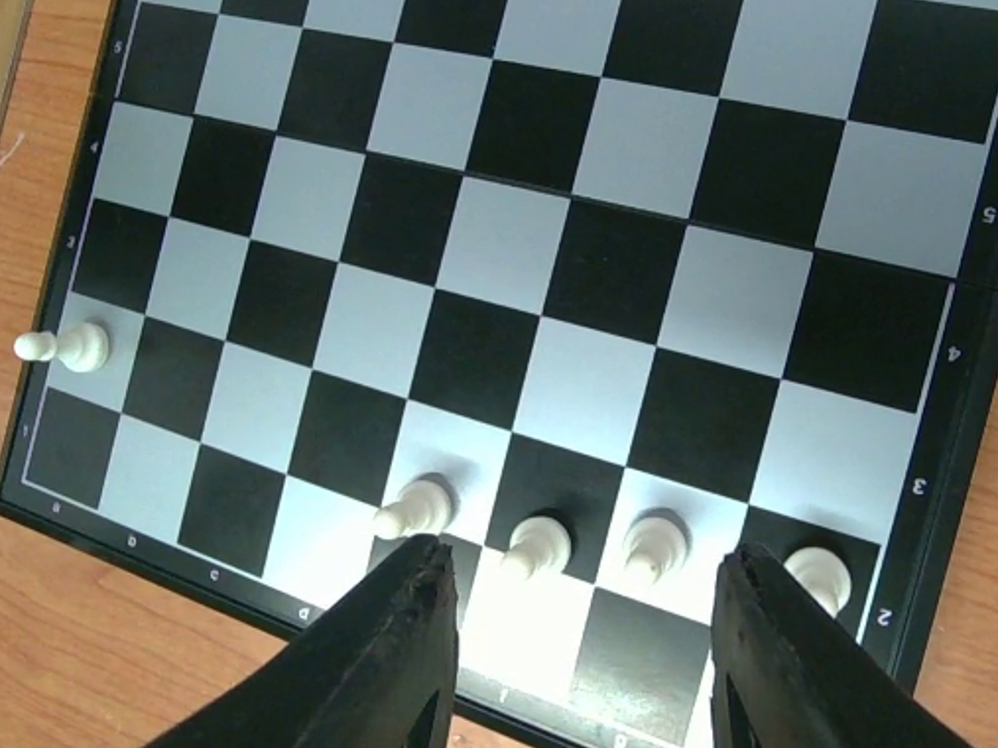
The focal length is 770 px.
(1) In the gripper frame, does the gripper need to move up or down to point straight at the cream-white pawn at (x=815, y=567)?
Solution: It's down in the gripper's frame.
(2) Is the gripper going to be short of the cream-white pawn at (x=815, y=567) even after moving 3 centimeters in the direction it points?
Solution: Yes
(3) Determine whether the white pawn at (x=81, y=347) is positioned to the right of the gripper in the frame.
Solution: No
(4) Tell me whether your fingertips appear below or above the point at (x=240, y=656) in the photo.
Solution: The fingertips appear above the point at (x=240, y=656) in the photo.
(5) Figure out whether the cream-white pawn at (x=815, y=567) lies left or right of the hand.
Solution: That's right.
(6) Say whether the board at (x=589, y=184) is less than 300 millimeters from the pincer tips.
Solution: Yes
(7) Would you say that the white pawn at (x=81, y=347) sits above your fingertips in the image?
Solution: Yes.
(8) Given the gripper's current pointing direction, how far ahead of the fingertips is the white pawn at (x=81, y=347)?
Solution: 0.132 meters or so.
